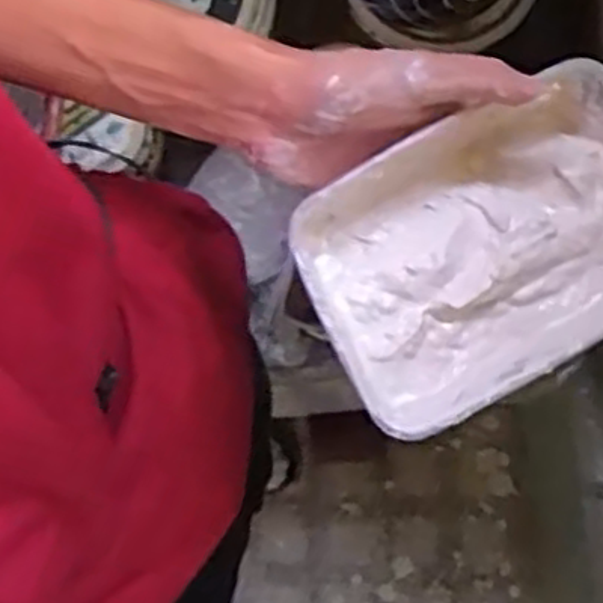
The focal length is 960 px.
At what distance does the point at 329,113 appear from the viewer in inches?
15.86

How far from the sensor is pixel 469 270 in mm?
438

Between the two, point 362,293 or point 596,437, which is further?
point 596,437

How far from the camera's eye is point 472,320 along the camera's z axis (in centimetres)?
44.5

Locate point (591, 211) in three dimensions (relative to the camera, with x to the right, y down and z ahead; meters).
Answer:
(0.137, -0.042, 0.448)

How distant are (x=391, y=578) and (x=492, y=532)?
0.545 feet

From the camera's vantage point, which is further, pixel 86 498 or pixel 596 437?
pixel 596 437

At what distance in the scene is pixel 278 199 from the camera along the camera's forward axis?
0.914 metres

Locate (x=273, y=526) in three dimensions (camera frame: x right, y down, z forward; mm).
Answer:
(-40, 332, 1459)

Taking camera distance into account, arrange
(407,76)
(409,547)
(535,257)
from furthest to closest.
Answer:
(409,547), (535,257), (407,76)

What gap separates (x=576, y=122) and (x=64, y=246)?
25.3cm

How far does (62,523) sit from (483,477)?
113.1 cm

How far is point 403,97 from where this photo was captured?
0.401 meters

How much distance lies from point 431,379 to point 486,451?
3.575 ft

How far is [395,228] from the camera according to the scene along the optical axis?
17.76 inches

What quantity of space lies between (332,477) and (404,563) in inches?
6.56

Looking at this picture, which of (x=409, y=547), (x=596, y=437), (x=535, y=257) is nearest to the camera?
(x=535, y=257)

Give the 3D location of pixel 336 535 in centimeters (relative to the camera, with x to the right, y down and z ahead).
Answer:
(5.4, 34.9, 147.1)

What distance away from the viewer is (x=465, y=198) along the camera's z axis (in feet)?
1.489

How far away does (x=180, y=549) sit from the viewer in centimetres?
52.4

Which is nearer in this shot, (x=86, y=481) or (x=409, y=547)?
(x=86, y=481)

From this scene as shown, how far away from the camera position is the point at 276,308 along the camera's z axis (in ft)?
3.101

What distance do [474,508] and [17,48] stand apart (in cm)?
119.7
